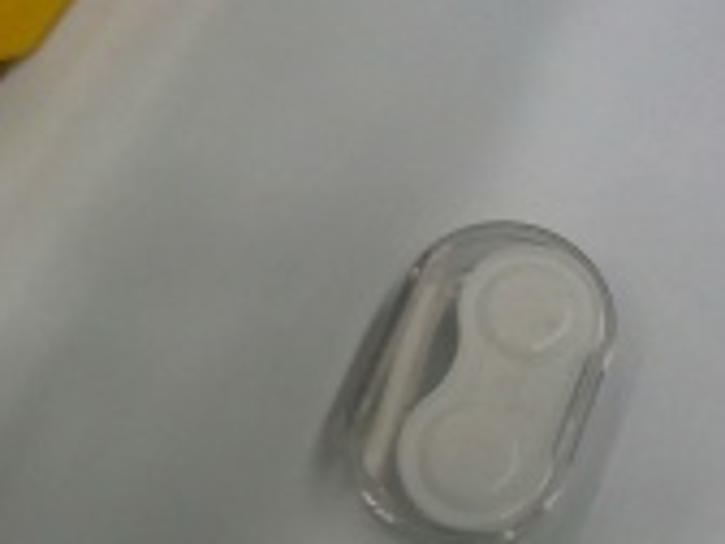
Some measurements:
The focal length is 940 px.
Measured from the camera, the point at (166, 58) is 23 centimeters away.
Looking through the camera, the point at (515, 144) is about 22 centimeters away.
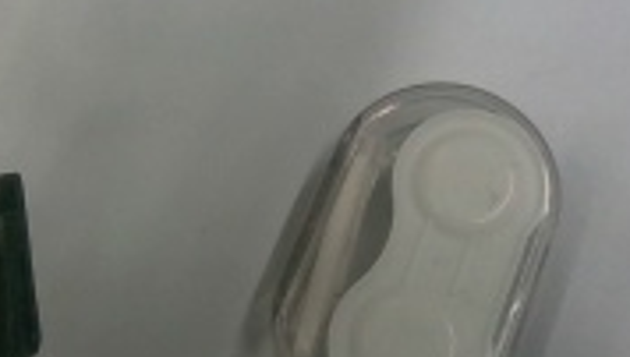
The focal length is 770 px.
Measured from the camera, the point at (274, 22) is 17 centimeters away.
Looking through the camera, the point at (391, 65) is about 16 centimeters away.
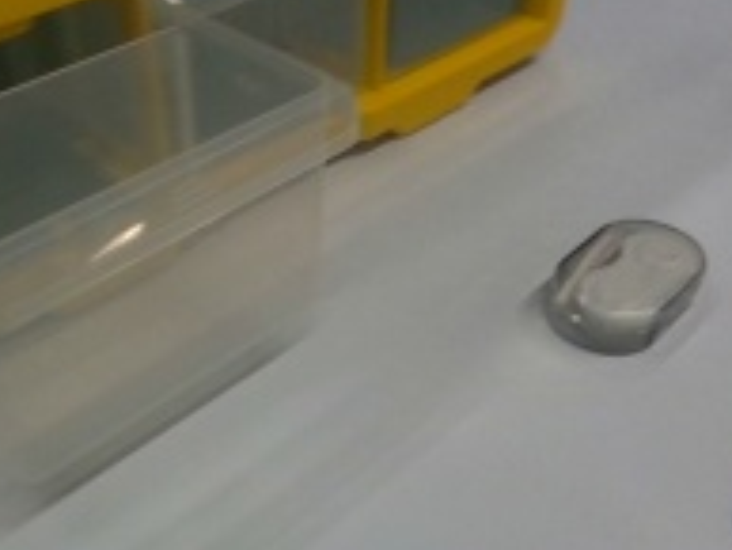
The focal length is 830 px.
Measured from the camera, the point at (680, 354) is 30 centimeters away.
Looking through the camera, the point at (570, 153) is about 41 centimeters away.
